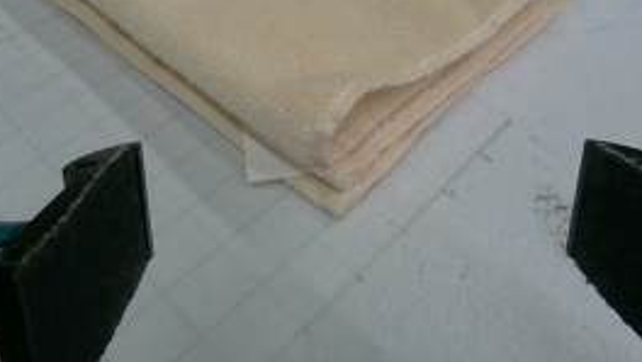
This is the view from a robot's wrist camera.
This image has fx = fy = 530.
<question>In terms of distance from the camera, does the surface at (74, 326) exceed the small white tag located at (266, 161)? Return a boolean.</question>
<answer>false</answer>
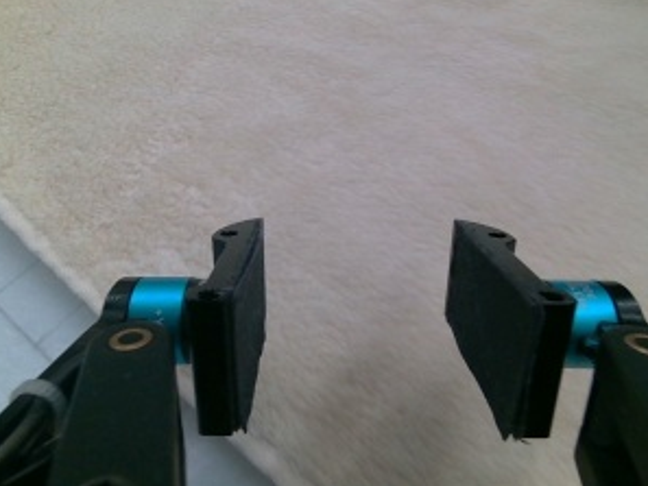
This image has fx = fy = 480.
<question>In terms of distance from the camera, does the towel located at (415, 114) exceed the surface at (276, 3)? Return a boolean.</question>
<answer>false</answer>
